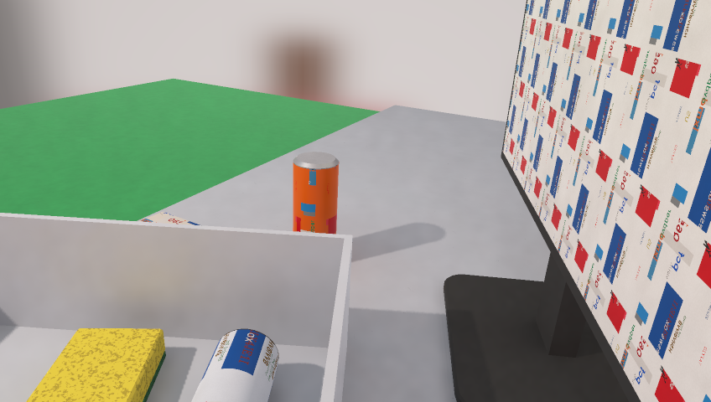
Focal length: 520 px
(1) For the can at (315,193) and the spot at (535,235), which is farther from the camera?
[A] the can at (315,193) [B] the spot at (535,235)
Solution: B
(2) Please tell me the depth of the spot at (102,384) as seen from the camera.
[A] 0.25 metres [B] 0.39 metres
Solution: B
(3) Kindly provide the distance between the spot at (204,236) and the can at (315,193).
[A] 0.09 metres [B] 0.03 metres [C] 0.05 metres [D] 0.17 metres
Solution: D
